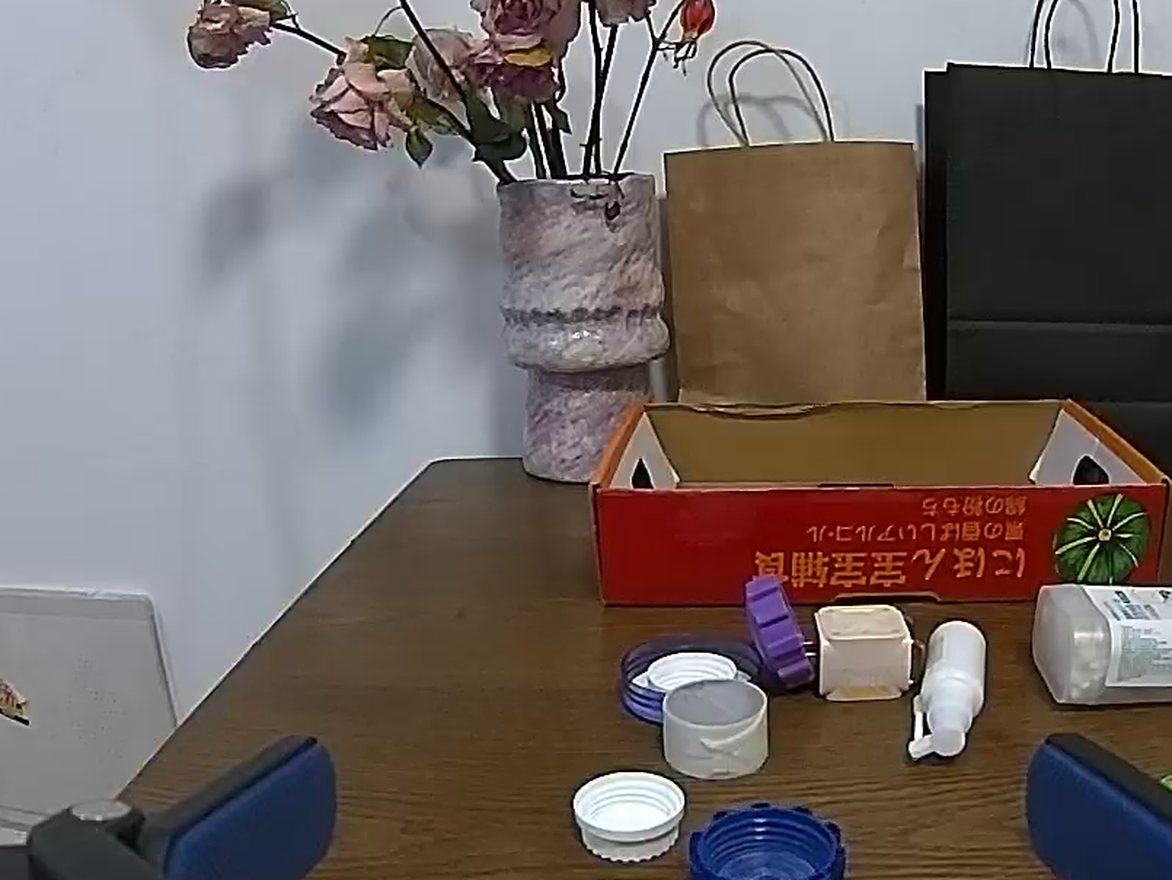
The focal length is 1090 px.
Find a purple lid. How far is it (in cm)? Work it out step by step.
Position in the image: (775, 631)
Endpoints: (752, 579), (800, 687)
Apparent size = √((800 - 752)² + (687 - 579)²) = 118 px
Physical size ≈ 5.5 cm
Depth = focal length · physical size / apparent size = 1090 · 5.5 / 118 = 50.8 cm
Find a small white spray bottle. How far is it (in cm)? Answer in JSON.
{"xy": [952, 657], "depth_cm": 48.3}
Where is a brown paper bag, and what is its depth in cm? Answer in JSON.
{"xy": [791, 242], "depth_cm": 86.3}
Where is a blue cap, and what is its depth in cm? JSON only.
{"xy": [766, 867], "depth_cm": 36.0}
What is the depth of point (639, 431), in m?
0.776
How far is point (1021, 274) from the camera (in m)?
0.808
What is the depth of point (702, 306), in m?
0.896
